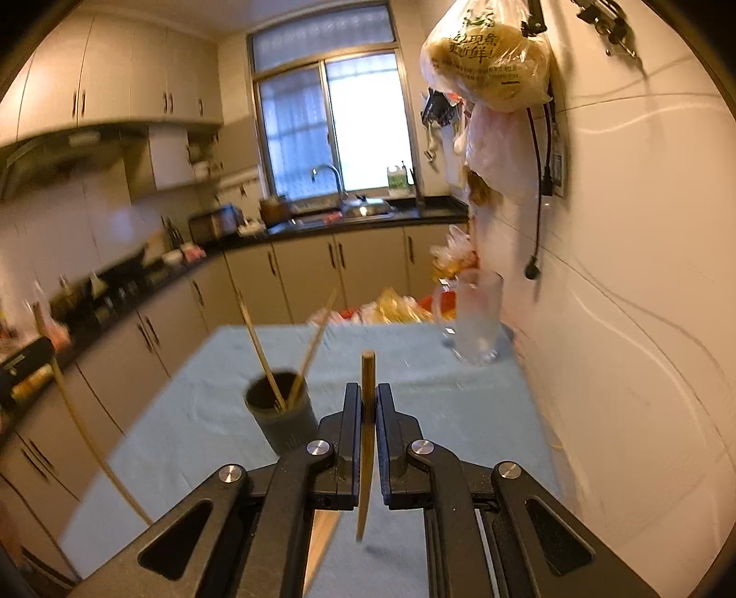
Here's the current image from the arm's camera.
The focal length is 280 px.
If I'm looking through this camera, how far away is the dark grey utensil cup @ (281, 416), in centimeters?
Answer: Looks like 30.0cm.
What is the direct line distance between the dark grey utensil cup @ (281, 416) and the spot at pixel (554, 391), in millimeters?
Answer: Roughly 546mm.
